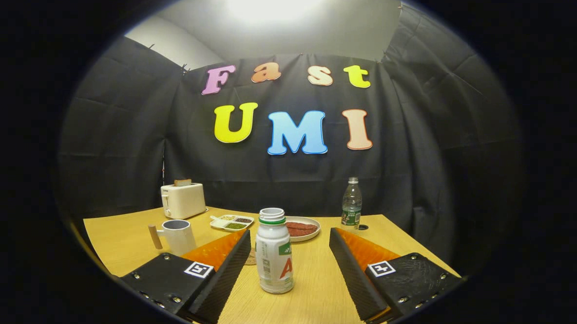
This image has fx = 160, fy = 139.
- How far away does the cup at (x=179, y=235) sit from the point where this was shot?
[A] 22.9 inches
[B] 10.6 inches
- B
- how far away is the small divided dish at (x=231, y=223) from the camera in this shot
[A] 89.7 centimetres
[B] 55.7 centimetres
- B
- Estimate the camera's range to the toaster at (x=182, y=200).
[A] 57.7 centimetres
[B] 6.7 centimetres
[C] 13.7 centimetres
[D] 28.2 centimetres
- A
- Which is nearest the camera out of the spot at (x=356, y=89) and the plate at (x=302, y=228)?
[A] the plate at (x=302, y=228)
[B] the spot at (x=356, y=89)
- A
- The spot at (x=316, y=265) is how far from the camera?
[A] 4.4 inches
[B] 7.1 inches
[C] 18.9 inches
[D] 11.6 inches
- D
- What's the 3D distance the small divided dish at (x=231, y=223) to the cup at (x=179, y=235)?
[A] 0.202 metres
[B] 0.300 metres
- B
